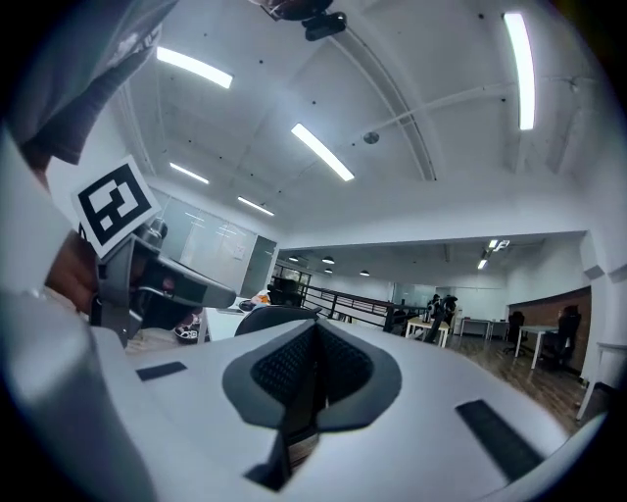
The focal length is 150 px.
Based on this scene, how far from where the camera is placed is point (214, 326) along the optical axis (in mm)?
598

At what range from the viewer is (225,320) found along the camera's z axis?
72.4cm
